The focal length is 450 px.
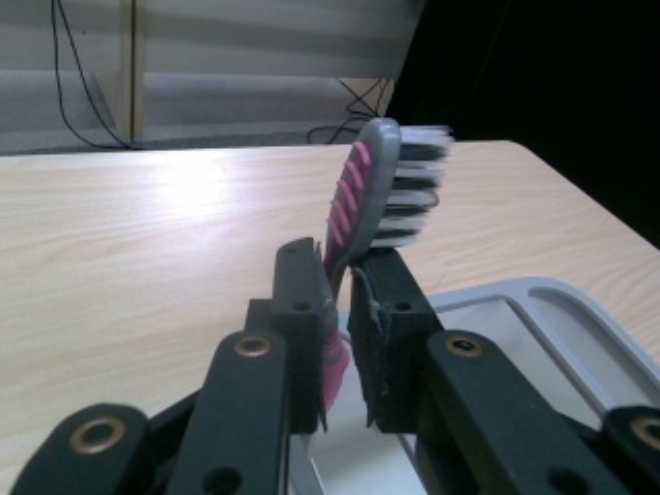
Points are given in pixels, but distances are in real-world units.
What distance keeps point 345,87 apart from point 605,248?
1.721m

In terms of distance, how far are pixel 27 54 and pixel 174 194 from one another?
3.694ft

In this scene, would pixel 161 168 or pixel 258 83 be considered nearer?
pixel 161 168

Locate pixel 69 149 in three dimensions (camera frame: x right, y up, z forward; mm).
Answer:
(-807, 304, 1308)

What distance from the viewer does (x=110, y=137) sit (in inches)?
55.05

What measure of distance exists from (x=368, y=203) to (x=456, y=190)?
410 mm

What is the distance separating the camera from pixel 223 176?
0.374 metres

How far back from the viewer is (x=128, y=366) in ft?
0.748

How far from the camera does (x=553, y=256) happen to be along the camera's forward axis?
442mm

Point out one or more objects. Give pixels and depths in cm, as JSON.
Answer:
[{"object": "pink-and-grey toothbrush", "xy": [368, 196], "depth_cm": 9.1}]

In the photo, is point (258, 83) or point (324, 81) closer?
point (258, 83)

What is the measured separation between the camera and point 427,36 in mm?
1432

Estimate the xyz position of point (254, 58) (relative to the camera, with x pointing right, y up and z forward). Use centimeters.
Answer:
(-25.9, 64.6, 150.6)

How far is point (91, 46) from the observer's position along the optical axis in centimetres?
118.1

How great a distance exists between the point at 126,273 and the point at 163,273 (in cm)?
2.3

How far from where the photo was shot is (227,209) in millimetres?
345

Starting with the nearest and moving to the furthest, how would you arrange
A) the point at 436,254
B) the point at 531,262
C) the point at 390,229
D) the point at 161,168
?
the point at 390,229
the point at 161,168
the point at 436,254
the point at 531,262

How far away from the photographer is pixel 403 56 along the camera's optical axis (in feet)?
6.155
